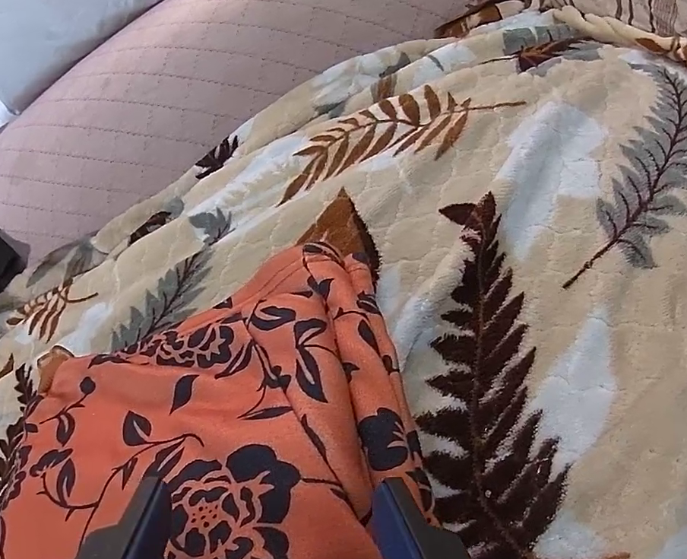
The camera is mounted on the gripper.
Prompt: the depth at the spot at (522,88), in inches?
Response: 13.1

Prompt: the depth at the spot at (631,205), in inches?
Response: 8.9

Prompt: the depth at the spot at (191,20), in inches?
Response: 17.1

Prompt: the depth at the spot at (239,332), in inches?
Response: 8.6

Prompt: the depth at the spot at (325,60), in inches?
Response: 17.5

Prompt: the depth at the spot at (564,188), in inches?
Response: 10.0

